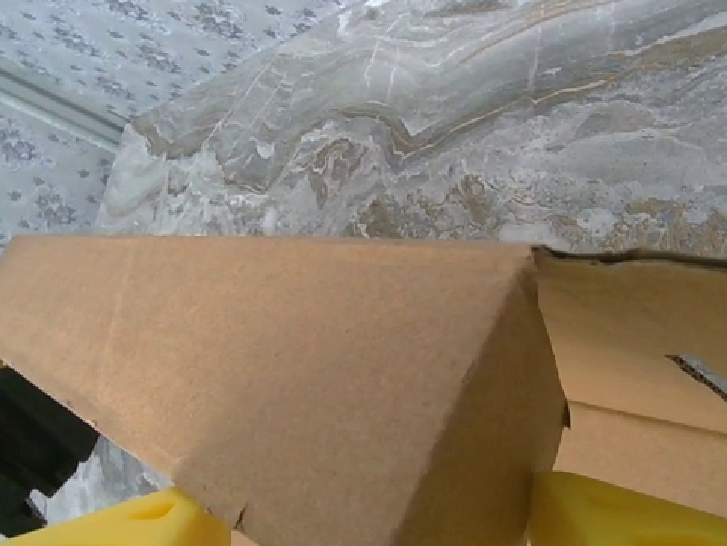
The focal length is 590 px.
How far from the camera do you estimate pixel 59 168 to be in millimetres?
745

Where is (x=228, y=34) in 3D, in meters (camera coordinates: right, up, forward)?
(-0.124, 0.220, 0.545)

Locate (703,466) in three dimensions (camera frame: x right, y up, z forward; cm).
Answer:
(11.3, -6.4, 19.2)

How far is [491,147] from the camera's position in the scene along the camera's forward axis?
30.4cm

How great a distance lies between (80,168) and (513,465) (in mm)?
800

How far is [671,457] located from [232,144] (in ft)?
1.382

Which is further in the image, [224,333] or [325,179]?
[325,179]

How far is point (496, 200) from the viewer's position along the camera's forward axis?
29.2cm

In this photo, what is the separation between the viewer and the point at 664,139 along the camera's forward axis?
0.787 ft

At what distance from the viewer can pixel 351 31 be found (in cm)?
43.3

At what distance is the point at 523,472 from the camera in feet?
0.274

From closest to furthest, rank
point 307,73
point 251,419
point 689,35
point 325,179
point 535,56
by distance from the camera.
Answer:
1. point 251,419
2. point 689,35
3. point 535,56
4. point 325,179
5. point 307,73

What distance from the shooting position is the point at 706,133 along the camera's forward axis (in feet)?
0.749

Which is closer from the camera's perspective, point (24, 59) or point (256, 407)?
point (256, 407)

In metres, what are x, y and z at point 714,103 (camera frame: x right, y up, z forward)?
(0.139, 0.067, 0.230)

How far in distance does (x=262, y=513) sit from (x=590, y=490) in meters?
0.046

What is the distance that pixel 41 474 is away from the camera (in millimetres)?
270

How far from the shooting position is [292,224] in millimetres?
411

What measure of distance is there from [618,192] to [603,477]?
11.6cm

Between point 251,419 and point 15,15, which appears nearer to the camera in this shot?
point 251,419

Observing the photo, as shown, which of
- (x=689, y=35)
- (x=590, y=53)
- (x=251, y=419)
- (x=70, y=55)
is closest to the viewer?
(x=251, y=419)

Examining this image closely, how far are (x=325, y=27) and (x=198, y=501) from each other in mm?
438
